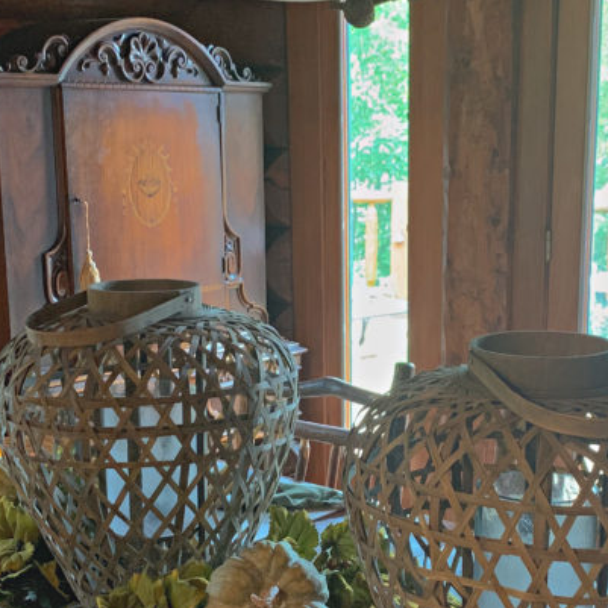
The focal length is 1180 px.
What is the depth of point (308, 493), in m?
1.85
